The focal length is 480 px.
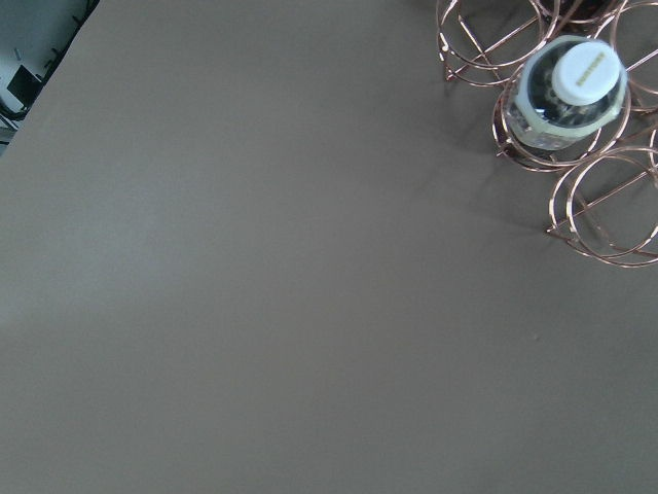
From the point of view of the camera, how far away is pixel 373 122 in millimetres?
493

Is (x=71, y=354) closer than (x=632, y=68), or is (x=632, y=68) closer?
(x=632, y=68)

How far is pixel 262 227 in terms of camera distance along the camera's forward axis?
1.731 feet

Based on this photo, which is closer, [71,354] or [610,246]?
[610,246]

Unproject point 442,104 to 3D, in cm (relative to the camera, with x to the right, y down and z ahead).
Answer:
(11.3, -14.5, 47.7)

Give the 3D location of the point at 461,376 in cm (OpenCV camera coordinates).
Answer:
(13.4, 12.9, 48.9)

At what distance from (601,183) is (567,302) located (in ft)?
0.382

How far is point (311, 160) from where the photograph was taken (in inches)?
20.10

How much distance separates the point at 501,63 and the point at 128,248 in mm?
455

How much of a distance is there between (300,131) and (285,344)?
233 millimetres

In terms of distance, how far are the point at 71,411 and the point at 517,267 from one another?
0.558m

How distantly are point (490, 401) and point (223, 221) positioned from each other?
1.122 feet

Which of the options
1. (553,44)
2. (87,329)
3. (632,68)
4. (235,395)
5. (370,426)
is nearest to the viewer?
(553,44)

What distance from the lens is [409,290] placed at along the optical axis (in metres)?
0.496

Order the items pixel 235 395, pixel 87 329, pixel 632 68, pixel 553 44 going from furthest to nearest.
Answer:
pixel 87 329 > pixel 235 395 > pixel 632 68 > pixel 553 44

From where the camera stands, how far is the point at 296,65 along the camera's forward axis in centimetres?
50.8

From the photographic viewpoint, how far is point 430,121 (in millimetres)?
481

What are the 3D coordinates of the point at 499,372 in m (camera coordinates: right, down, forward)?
(0.170, 0.122, 0.480)

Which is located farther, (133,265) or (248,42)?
(133,265)

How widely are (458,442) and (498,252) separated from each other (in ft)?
0.655

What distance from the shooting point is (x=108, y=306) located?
57.8cm

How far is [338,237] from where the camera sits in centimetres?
50.9

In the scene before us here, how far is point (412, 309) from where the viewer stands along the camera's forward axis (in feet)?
1.628
